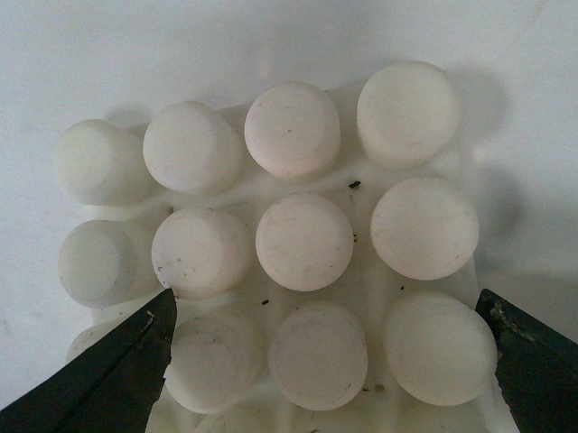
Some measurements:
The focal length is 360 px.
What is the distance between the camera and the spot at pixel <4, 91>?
~14.3 cm
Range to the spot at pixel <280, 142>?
~9.4 cm
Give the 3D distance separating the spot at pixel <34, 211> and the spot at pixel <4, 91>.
~5.1 cm
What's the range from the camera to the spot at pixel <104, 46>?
~13.5 cm
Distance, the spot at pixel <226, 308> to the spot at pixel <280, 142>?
~5.3 cm
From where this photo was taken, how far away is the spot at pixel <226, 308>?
~11.0 cm
